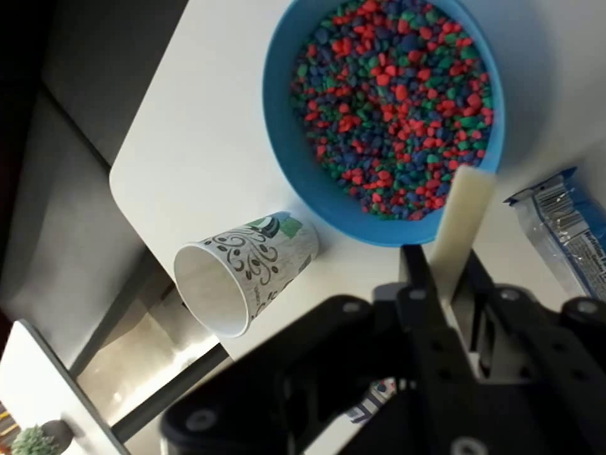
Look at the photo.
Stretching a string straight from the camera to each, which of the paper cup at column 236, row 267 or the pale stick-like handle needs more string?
The paper cup
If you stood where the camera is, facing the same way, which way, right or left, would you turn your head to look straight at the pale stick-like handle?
Right
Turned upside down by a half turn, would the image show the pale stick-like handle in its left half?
Yes
